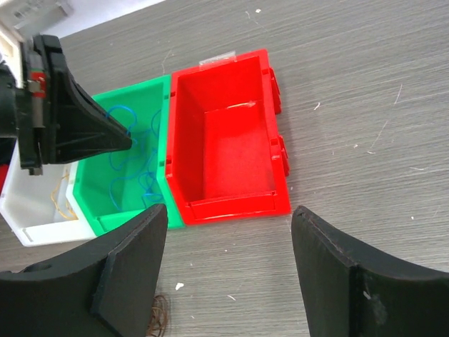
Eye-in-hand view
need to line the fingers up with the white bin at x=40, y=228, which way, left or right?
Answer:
left
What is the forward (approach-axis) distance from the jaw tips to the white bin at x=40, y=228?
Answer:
12.2 centimeters
